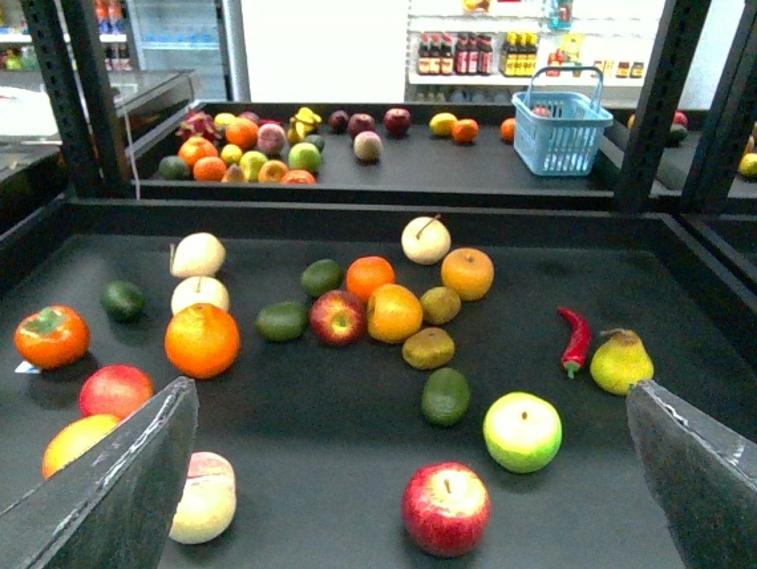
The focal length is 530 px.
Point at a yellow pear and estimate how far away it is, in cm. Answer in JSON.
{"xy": [620, 360], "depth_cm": 68.1}
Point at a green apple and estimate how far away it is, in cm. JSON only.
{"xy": [523, 431], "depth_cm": 57.2}
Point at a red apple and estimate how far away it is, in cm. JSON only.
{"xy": [445, 505], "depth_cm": 48.7}
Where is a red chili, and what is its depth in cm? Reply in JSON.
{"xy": [577, 338], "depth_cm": 76.4}
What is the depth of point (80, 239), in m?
1.085
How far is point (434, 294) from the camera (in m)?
0.829
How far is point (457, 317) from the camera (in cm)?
84.6
